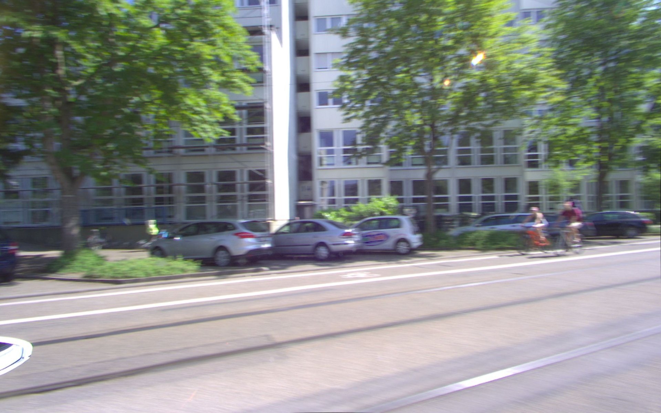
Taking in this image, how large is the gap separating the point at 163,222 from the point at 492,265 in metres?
15.9

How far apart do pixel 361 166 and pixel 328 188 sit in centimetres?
614

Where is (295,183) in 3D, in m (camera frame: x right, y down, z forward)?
(-2.74, -2.13, 26.04)

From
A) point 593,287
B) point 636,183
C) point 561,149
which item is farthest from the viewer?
point 636,183

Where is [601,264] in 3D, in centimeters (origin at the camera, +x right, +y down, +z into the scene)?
(750, 138, 939)

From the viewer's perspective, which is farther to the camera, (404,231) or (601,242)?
(601,242)

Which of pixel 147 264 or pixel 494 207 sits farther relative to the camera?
pixel 494 207

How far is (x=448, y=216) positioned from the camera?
27111 millimetres

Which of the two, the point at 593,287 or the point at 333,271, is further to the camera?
the point at 333,271

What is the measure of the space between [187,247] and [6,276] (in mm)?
4379

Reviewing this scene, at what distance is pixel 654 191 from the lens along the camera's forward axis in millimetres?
32547

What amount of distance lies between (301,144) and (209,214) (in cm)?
1036

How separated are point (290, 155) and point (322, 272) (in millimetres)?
16091

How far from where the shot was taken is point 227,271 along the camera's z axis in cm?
896

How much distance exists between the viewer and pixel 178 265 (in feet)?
29.6

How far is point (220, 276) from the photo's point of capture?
346 inches

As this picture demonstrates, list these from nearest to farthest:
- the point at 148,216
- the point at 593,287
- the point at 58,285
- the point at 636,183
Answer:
the point at 593,287, the point at 58,285, the point at 148,216, the point at 636,183

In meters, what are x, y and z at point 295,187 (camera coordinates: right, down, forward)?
(-2.74, -1.89, 25.97)

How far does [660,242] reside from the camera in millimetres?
16545

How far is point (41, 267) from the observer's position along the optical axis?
10.8m

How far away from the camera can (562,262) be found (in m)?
10.2

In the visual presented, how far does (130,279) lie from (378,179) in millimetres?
20100

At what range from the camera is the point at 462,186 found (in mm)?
31510
